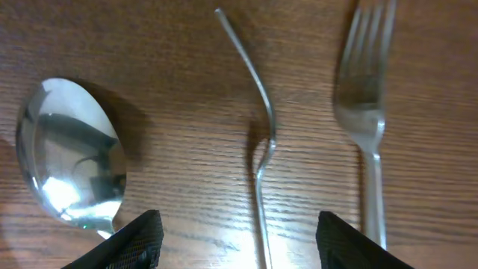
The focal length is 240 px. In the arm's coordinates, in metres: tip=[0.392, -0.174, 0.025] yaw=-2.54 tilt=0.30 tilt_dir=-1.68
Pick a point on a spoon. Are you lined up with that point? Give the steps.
Spoon: pixel (72, 160)
Where the gripper would land: (223, 186)
Offset right in the picture ≈ -0.070 m
Offset up in the picture ≈ 0.018 m
Picture right, in the arm's axes = (cos(yaw), sin(yaw)) = (cos(-2.54), sin(-2.54)) = (-0.824, -0.566)
Picture up, in the arm's axes = (-sin(yaw), cos(yaw)) = (0.566, -0.824)
Move = offset right · picture right + offset up · picture up = -0.070 · (-0.824, -0.566) + 0.018 · (0.566, -0.824) = (0.068, 0.025) m
Goal = tip + move = (0.392, -0.174) + (0.068, 0.025) = (0.460, -0.149) m
Distance to move = √(0.068² + 0.025²) = 0.072 m
Lined up (within 0.02 m)? 0.072 ≥ 0.02, so no
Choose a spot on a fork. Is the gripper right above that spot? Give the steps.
Fork: pixel (359, 111)
Where the gripper would land: (223, 186)
Offset right in the picture ≈ 0.067 m
Offset up in the picture ≈ 0.040 m
Picture right, in the arm's axes = (cos(yaw), sin(yaw)) = (cos(-2.54), sin(-2.54)) = (-0.824, -0.566)
Picture up, in the arm's axes = (-sin(yaw), cos(yaw)) = (0.566, -0.824)
Move = offset right · picture right + offset up · picture up = 0.067 · (-0.824, -0.566) + 0.040 · (0.566, -0.824) = (-0.033, -0.071) m
Goal = tip + move = (0.392, -0.174) + (-0.033, -0.071) = (0.359, -0.245) m
Distance to move = √((-0.033)² + (-0.071)²) = 0.078 m
Lined up (within 0.02 m)? 0.078 ≥ 0.02, so no
